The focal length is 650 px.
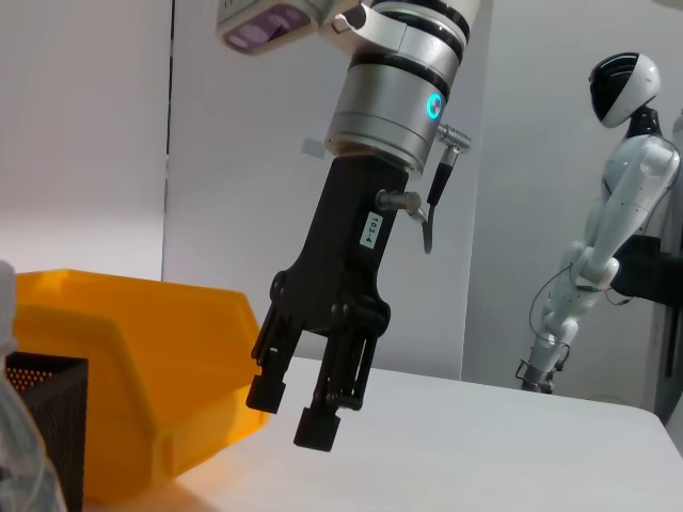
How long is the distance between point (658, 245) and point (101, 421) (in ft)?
5.757

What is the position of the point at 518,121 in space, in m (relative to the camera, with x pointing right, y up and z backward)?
(0.690, 0.520, -2.463)

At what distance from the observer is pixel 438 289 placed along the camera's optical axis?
0.791 m

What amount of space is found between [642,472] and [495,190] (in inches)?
81.27

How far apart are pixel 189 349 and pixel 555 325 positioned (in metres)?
1.507

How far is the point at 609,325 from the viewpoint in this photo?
93.39 inches

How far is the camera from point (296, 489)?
1.457 ft

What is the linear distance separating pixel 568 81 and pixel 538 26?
0.759 ft

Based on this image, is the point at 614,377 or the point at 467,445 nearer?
the point at 467,445

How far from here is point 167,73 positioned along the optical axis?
82.4cm

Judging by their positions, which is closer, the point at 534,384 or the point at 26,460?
the point at 26,460

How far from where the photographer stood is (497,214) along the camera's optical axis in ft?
8.222

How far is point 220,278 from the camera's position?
841 millimetres

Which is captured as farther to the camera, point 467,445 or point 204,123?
point 204,123

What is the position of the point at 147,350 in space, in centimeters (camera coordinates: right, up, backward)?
(-14.8, -7.3, -51.8)

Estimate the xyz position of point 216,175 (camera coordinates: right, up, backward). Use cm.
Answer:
(-15.1, 10.7, -83.1)

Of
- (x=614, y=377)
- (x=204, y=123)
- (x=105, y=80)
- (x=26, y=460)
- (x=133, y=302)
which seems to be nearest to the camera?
(x=26, y=460)

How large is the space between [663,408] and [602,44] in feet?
4.368

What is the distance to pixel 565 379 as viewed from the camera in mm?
2420

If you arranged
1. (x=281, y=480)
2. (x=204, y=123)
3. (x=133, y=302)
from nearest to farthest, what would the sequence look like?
(x=281, y=480)
(x=133, y=302)
(x=204, y=123)

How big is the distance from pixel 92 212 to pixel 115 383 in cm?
38.3

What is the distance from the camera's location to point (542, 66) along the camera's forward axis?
7.964 ft

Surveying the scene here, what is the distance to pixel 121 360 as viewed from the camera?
374mm
